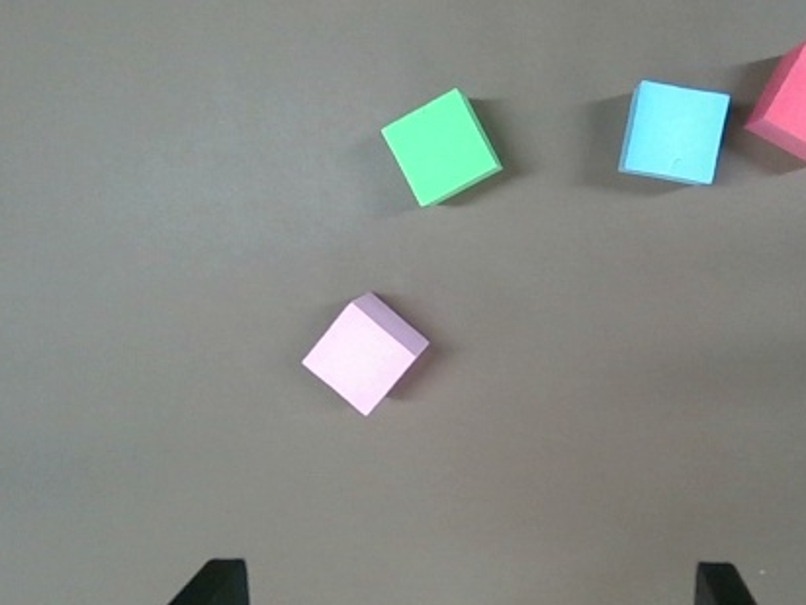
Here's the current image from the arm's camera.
Is the green block at [439, 147] narrow enough for a 2 inches grip? (yes/no)
No.
Direction in the image for moving the green block at [439, 147] to the pink cube at [366, 351]? Answer up or down.
Down.
Is the 4 inches opening of the gripper wide enough for the pink cube at [366, 351]? (yes/no)
Yes.
